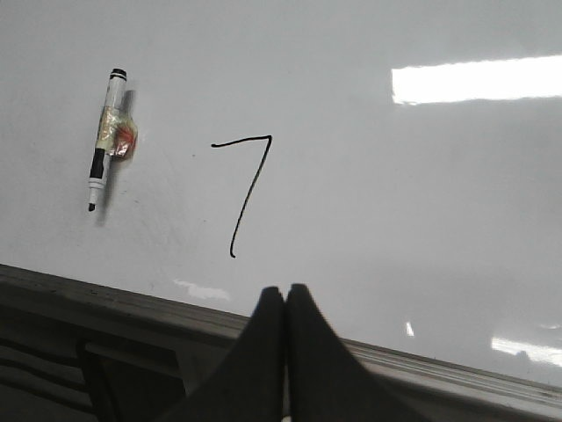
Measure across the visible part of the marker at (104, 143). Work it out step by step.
Real size ≈ 13.9 cm
Edges: (91, 211), (119, 69)
Apparent size = sqrt((119 - 91)^2 + (211 - 69)^2) = 145 px
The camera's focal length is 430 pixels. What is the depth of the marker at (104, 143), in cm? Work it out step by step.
Depth = focal length * real size / apparent size = 430 * 13.9 / 145 = 41.2 cm
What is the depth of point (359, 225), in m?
0.32
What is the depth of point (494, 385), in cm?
26.0
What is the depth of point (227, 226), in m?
0.36
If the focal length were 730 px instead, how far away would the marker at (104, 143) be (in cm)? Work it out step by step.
Depth = focal length * real size / apparent size = 730 * 13.9 / 145 = 70.0 cm
